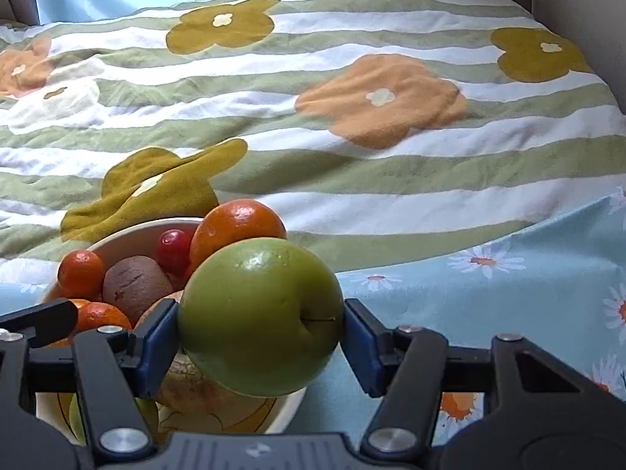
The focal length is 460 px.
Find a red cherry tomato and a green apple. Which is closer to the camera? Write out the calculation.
Red cherry tomato: at (174, 241), depth ≈ 31.6 cm
Green apple: at (263, 305), depth ≈ 11.6 cm
Compare the depths: 11.6 < 31.6
Closer: green apple
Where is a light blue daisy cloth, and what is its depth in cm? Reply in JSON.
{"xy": [582, 283], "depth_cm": 26.9}
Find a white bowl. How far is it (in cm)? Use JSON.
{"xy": [136, 239], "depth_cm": 33.4}
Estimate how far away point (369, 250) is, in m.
0.549
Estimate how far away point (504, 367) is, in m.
0.074
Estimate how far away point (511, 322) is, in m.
0.265
